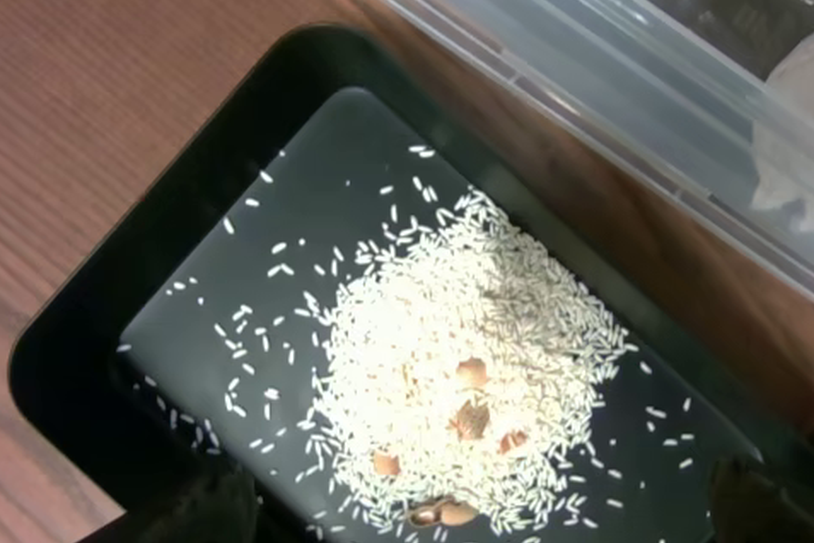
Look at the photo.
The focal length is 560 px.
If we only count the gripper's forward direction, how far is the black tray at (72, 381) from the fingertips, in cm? Approx. 11.5 cm.
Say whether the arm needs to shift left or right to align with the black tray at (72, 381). Left.
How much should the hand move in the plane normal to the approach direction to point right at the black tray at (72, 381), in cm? Left: 16.6 cm, down: 6.0 cm.
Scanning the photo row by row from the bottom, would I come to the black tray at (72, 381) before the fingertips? No.
